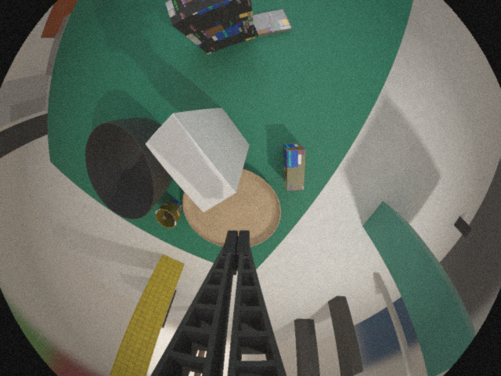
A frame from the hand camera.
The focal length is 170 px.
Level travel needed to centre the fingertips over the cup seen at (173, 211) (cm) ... 21.0
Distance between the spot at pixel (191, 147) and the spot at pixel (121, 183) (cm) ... 30.9
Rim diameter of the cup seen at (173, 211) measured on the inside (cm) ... 4.5
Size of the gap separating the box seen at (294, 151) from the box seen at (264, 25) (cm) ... 18.8
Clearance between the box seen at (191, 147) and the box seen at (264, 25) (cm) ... 13.6
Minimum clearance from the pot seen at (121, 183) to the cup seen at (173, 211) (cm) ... 1.6
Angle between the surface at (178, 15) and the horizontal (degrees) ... 0
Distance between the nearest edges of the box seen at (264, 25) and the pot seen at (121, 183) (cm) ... 22.5
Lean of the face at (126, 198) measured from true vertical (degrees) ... 3
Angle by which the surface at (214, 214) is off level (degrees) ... 0
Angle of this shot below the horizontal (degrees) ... 62
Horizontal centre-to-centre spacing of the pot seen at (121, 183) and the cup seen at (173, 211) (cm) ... 12.9
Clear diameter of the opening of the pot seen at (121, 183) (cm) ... 17.5
